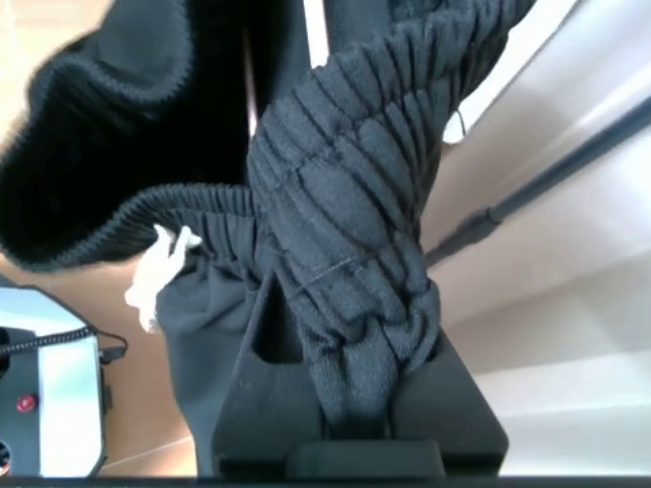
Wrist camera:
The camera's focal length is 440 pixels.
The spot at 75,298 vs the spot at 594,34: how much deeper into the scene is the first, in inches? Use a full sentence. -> The difference in camera distance, the spot at 75,298 minus the spot at 594,34, is 17.0 inches.
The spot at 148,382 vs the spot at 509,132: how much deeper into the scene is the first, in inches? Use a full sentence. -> The difference in camera distance, the spot at 148,382 minus the spot at 509,132, is 10.2 inches.
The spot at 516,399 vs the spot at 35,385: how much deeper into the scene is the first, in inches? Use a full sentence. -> The difference in camera distance, the spot at 516,399 minus the spot at 35,385, is 6.5 inches.
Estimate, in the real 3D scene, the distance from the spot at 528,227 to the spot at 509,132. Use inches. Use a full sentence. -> The segment joining the spot at 528,227 and the spot at 509,132 has a length of 6.5 inches.
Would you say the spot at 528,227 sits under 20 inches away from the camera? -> nope
